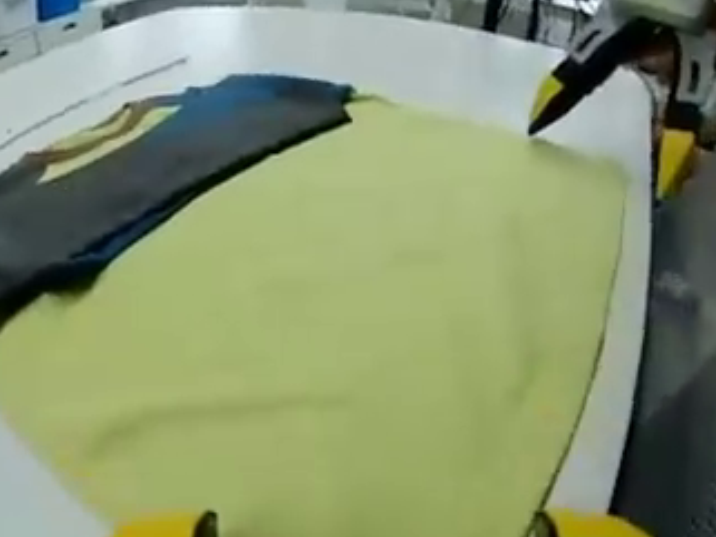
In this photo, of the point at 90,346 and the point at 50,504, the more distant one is the point at 90,346.
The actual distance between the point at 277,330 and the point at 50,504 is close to one hundred sixteen millimetres.
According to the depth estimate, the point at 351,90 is three hundred ninety-five millimetres from the camera.
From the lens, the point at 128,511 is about one hundred twenty-seven millimetres away.
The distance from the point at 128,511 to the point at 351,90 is three hundred sixty-five millimetres.
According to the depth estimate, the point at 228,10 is nine hundred twenty-six millimetres from the camera.
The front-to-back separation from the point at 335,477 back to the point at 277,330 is fifty-one millimetres.
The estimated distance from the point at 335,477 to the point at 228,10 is one thousand sixty-six millimetres.
